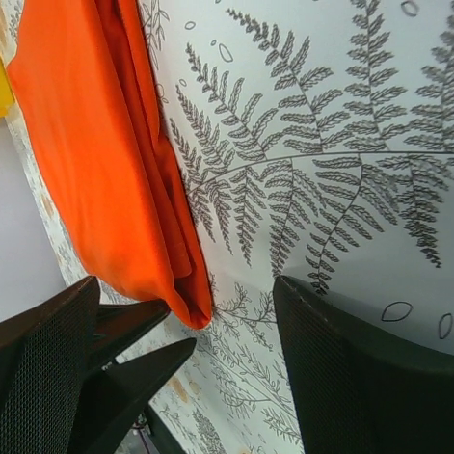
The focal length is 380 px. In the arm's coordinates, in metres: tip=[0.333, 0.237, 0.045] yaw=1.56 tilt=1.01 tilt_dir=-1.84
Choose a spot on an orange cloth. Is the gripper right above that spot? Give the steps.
Orange cloth: at (80, 76)
Going straight down, the gripper lands at: (248, 255)
Gap right in the picture ≈ -0.101 m
Gap up in the picture ≈ 0.056 m
Picture right, in the arm's axes = (cos(yaw), sin(yaw)) = (cos(1.56), sin(1.56)) = (0.011, 1.000)
Picture up, in the arm's axes = (-sin(yaw), cos(yaw)) = (-1.000, 0.011)
Move = gap right · picture right + gap up · picture up = -0.101 · (0.011, 1.000) + 0.056 · (-1.000, 0.011) = (-0.057, -0.100) m
Goal = tip + move = (0.333, 0.237) + (-0.057, -0.100) = (0.276, 0.137) m
Distance to move = √((-0.057)² + (-0.100)²) = 0.115 m
Lined up (within 0.02 m)? 0.115 ≥ 0.02, so no
